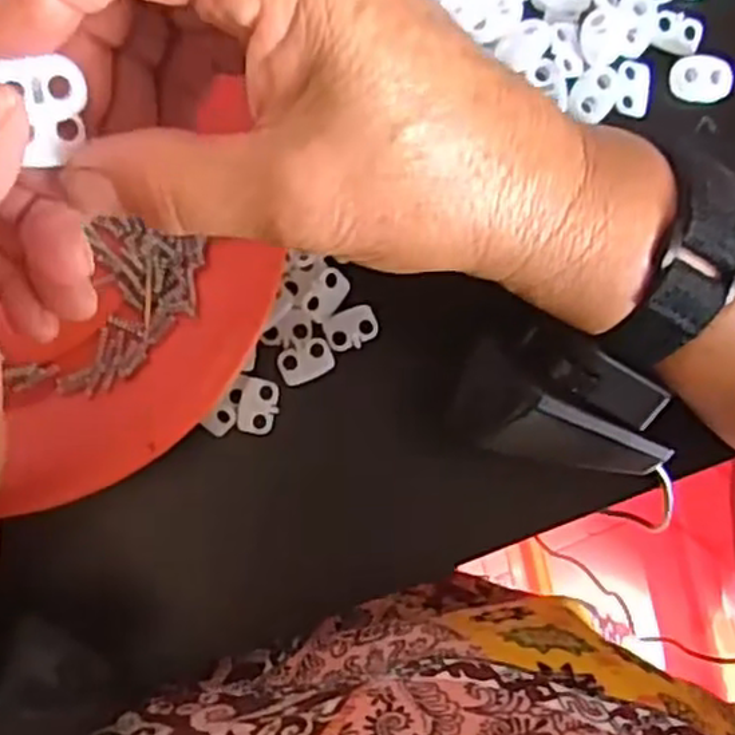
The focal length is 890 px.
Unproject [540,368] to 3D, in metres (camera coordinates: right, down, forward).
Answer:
(0.051, 0.001, 0.260)

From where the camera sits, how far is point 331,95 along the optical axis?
0.655 feet

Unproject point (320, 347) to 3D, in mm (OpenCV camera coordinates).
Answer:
(-16, -5, 312)

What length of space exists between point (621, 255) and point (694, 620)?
0.484 metres

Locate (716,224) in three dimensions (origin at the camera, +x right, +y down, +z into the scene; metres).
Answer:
(0.091, -0.036, 0.233)

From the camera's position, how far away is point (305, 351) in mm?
311

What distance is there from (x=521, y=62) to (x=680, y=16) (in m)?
0.064

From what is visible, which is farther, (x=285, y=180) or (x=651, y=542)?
(x=651, y=542)

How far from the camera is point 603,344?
0.815ft

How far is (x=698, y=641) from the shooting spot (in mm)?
627

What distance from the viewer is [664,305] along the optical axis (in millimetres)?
236

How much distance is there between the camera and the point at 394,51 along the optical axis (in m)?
0.200

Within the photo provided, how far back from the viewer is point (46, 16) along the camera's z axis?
0.205m

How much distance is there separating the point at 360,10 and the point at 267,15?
0.019m

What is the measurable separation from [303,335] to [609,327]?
111mm

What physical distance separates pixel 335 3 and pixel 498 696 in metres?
0.171

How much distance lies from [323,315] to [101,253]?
7.5cm

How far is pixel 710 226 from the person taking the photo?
0.233m

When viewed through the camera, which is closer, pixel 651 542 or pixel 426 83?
pixel 426 83

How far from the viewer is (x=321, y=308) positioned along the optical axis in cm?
31.3
